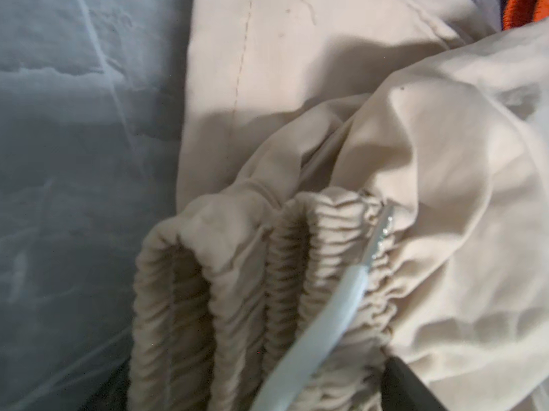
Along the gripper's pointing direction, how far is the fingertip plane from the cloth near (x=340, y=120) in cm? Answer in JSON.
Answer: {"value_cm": 5.6}
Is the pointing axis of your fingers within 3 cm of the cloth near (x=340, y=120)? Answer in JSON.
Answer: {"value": false}
